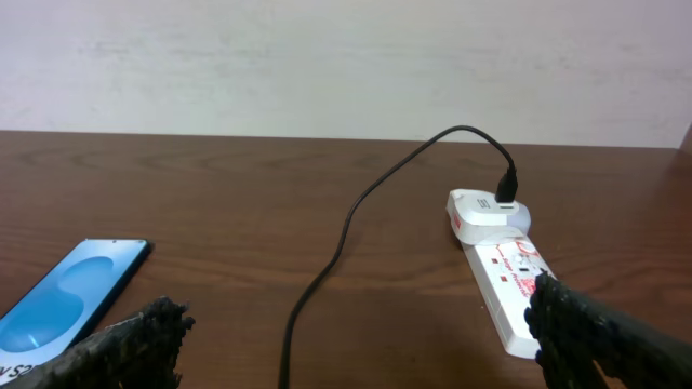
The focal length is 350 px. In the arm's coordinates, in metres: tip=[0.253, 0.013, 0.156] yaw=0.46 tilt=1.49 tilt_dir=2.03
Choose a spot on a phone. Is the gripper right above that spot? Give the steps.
Phone: at (54, 318)
Where the gripper would land: below the picture
Offset right in the picture: about -0.228 m
Offset up in the picture: about 0.125 m
Picture right, in the arm's axes = (cos(yaw), sin(yaw)) = (cos(0.46), sin(0.46)) = (0.896, 0.444)
Picture up, in the arm's axes = (-sin(yaw), cos(yaw)) = (-0.444, 0.896)
Move = offset right * picture right + offset up * picture up = -0.228 * (0.896, 0.444) + 0.125 * (-0.444, 0.896) = (-0.260, 0.011) m
Target = tip + move = (0.253, 0.013) + (-0.260, 0.011) = (-0.007, 0.024) m
Distance to move = sqrt((-0.260)^2 + 0.011^2) = 0.260 m
Lined up (within 0.02 m)? 0.260 >= 0.02, so no
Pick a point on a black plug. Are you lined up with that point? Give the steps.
Black plug: at (508, 185)
Where the gripper would land: below the picture
Offset right in the picture: about 0.159 m
Offset up in the picture: about 0.233 m
Picture right, in the arm's axes = (cos(yaw), sin(yaw)) = (cos(0.46), sin(0.46)) = (0.896, 0.444)
Picture up, in the arm's axes = (-sin(yaw), cos(yaw)) = (-0.444, 0.896)
Move = offset right * picture right + offset up * picture up = 0.159 * (0.896, 0.444) + 0.233 * (-0.444, 0.896) = (0.039, 0.279) m
Target = tip + move = (0.253, 0.013) + (0.039, 0.279) = (0.292, 0.292) m
Distance to move = sqrt(0.039^2 + 0.279^2) = 0.282 m
Lined up (within 0.02 m)? 0.282 >= 0.02, so no
